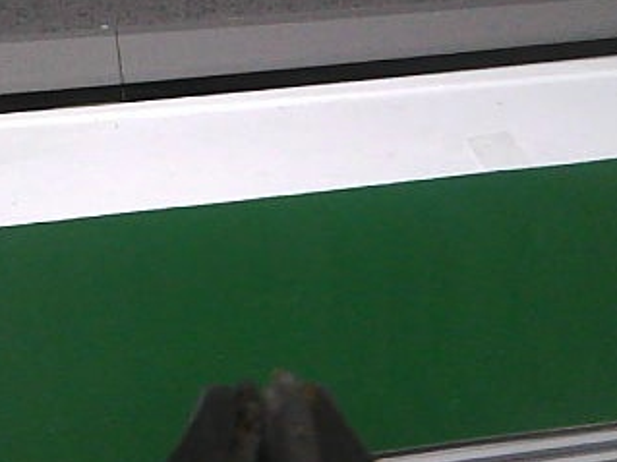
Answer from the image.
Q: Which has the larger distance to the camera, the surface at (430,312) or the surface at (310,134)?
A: the surface at (310,134)
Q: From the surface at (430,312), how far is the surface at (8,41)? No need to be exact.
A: 0.34m
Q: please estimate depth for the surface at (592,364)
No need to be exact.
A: 0.37m
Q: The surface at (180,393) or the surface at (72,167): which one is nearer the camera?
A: the surface at (180,393)
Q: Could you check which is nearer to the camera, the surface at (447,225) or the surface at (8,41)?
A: the surface at (447,225)
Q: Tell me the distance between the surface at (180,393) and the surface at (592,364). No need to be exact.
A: 0.16m
